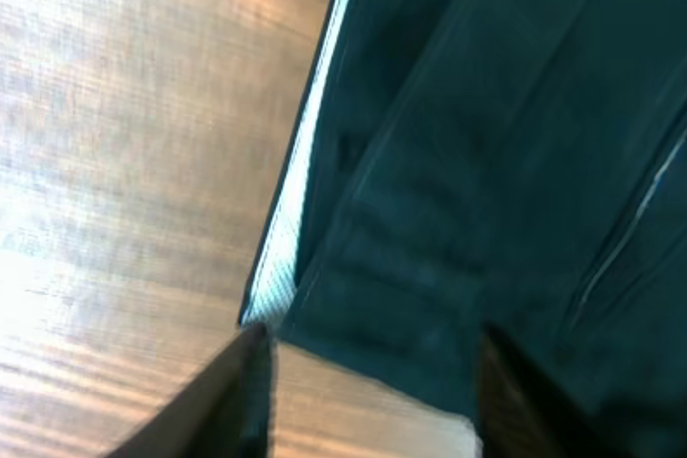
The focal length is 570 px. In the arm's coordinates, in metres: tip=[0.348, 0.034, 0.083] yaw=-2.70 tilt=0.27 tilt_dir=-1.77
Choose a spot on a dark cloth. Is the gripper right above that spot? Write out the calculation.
Dark cloth: at (623, 174)
Where the gripper would land: (329, 184)
Error right in the image ≈ 0.105 m
Error up in the image ≈ 0.000 m
Image right, in the arm's axes = (cos(yaw), sin(yaw)) = (cos(-2.70), sin(-2.70)) = (-0.904, -0.427)
Image up, in the arm's axes = (-sin(yaw), cos(yaw)) = (0.427, -0.904)
Move = error right × image right + error up × image up = 0.105 × (-0.904, -0.427) + 0.000 × (0.427, -0.904) = (-0.095, -0.045) m
Goal = tip + move = (0.348, 0.034) + (-0.095, -0.045) = (0.253, -0.011) m
Distance to move = √((-0.095)² + (-0.045)²) = 0.105 m
Lined up (within 0.02 m)? 0.105 ≥ 0.02, so no
